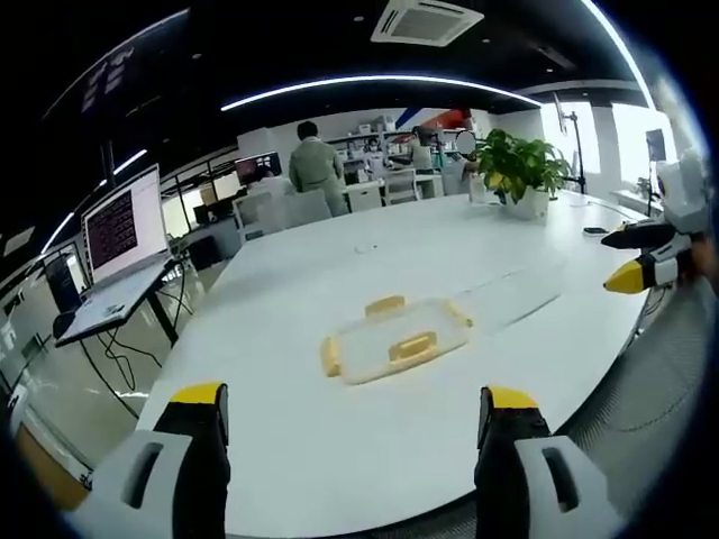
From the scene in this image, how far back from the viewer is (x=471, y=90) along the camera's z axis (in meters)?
3.81

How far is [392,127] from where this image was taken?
502.2 centimetres

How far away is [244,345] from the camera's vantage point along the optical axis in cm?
35.6

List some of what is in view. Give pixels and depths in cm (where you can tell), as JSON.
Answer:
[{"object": "stand", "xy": [164, 318], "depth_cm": 56.1}, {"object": "potted plant", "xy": [518, 168], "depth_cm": 59.2}, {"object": "white table", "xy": [337, 449], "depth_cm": 18.0}, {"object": "clear plastic food container", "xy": [396, 341]}]

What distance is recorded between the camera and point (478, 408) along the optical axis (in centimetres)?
18.7

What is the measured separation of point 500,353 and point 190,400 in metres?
0.30

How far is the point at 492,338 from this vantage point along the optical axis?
0.27 meters

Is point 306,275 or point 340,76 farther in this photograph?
point 340,76

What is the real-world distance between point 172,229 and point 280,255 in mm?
5057

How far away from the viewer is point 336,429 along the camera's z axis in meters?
0.20

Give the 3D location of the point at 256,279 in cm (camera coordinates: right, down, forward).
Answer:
(-27.8, 0.2, 62.8)

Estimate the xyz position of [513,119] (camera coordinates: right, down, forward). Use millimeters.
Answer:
(4183, -4199, 4161)

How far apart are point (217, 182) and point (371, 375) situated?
5546 mm

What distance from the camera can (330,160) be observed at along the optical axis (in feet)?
7.74

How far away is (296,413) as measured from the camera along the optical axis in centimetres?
22.5

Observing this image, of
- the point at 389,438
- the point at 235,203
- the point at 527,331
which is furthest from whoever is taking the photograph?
the point at 235,203

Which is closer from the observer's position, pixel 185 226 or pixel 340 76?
pixel 340 76

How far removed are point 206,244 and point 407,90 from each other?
536.6 centimetres
